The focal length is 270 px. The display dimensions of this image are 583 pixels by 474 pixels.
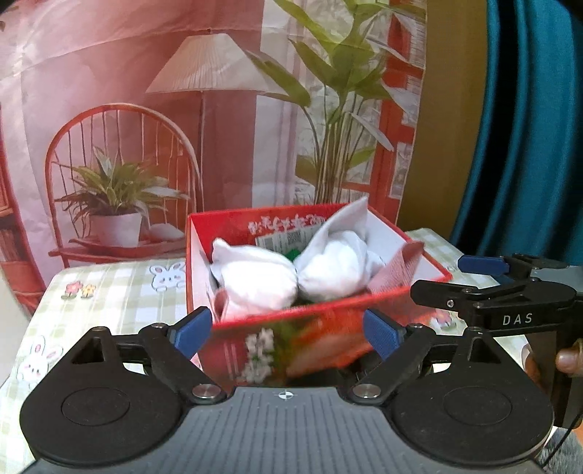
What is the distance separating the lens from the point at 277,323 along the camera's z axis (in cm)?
21.9

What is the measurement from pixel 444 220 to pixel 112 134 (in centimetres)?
88.2

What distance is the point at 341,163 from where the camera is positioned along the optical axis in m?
0.555

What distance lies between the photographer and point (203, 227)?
0.380 m

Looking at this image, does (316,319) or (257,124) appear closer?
(316,319)

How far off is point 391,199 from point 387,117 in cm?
20.1

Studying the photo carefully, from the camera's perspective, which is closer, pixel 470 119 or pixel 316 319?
pixel 316 319

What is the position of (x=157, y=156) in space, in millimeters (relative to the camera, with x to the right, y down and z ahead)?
(-256, -180, 473)

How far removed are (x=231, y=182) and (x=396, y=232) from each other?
0.336 meters

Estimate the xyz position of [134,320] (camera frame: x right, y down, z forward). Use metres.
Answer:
(-0.222, 0.105, 0.341)

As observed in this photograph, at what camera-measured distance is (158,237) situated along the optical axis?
559mm

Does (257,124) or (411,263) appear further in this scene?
(257,124)

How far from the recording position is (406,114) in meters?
0.520

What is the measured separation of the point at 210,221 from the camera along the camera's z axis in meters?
0.379

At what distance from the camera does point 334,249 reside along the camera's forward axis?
1.162 ft

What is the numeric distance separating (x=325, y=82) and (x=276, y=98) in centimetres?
10.3

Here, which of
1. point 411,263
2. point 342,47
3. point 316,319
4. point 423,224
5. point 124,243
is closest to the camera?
point 316,319

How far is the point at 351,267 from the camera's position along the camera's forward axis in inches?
13.38

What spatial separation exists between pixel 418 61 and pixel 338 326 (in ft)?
1.912

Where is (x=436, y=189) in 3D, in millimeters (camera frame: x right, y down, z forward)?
(408, -160, 655)

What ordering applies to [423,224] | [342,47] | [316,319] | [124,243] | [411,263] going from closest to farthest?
[316,319] < [411,263] < [342,47] < [124,243] < [423,224]

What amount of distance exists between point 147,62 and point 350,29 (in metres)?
0.396

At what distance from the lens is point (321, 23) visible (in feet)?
1.277
